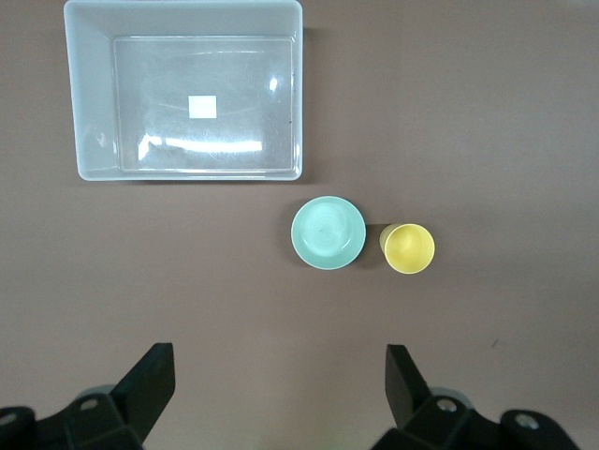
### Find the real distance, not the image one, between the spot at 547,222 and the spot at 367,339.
374 millimetres

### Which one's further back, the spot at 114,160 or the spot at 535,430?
the spot at 114,160

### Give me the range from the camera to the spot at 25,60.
582 millimetres

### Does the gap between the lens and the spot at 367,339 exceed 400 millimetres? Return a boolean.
true

